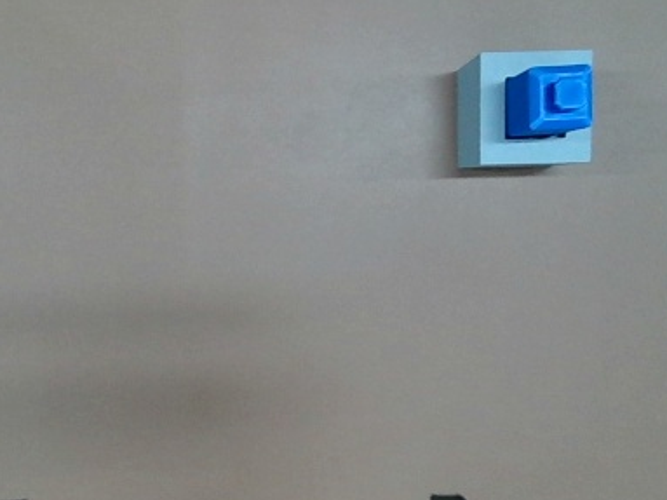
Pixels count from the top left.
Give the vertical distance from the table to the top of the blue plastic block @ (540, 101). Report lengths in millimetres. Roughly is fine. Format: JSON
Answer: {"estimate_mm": 135}
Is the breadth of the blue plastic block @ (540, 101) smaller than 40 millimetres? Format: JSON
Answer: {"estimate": false}
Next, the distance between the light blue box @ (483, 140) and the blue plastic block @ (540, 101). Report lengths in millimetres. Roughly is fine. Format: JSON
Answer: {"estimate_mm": 68}
